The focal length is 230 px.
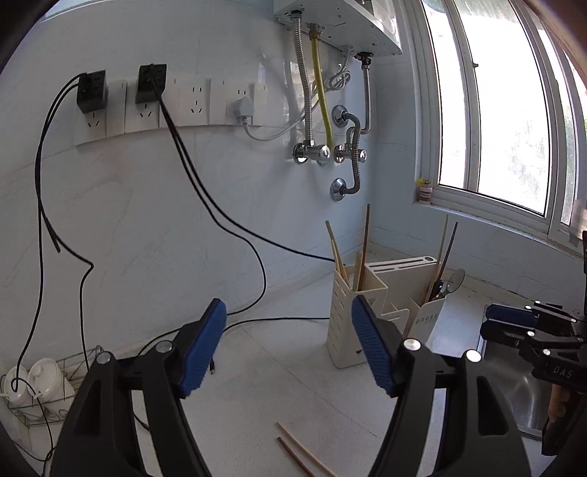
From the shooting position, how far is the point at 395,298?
0.358 metres

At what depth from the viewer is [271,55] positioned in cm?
33.8

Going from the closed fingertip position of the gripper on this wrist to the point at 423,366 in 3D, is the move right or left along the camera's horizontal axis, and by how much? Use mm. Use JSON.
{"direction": "right", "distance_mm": 46}

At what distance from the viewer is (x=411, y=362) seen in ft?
0.208

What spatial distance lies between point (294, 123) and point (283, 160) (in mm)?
88

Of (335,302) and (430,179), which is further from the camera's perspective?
(430,179)

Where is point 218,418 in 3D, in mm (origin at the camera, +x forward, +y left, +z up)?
(254, 108, -259)

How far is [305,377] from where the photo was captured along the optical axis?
0.337 metres

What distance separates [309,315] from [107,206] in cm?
45.8

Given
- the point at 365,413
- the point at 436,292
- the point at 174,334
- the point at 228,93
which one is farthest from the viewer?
the point at 174,334

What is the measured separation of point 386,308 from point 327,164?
375mm

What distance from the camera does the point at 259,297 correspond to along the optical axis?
519 millimetres

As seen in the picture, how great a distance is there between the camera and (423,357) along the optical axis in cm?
6.2

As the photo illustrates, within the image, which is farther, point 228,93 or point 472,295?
point 472,295

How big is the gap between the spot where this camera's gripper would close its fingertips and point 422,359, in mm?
83

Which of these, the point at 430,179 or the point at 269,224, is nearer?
the point at 269,224

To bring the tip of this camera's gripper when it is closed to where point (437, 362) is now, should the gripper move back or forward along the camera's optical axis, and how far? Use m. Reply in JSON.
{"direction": "back", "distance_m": 0.066}

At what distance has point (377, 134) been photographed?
0.661m

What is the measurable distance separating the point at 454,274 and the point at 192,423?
1.652ft

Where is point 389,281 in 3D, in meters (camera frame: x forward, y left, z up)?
(0.341, -0.162, -0.058)

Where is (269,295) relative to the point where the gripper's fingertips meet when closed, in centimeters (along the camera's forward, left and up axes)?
(40.4, 5.0, -8.3)

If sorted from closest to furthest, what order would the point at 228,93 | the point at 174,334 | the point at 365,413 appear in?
1. the point at 365,413
2. the point at 228,93
3. the point at 174,334

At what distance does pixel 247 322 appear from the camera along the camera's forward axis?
0.472 meters

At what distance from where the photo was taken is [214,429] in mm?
235

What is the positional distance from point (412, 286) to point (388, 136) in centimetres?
52.9

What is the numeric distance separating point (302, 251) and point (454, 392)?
0.528 metres

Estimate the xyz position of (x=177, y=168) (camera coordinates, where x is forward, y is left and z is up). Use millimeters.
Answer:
(315, 182, 126)
